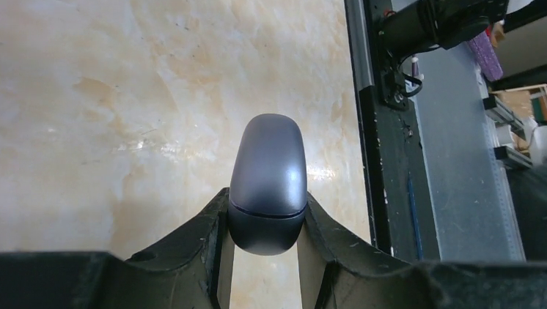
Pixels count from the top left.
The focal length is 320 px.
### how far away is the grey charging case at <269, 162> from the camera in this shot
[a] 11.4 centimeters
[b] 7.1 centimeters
a

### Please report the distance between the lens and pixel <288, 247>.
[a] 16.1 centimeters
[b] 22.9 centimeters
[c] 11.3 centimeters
c

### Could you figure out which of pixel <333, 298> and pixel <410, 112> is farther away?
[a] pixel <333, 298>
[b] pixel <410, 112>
b

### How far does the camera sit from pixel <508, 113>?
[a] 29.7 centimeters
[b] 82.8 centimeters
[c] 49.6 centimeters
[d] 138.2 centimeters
b

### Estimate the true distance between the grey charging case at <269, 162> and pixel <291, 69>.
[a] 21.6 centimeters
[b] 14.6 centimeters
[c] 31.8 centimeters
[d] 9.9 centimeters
a

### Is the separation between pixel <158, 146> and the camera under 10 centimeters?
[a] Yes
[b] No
b

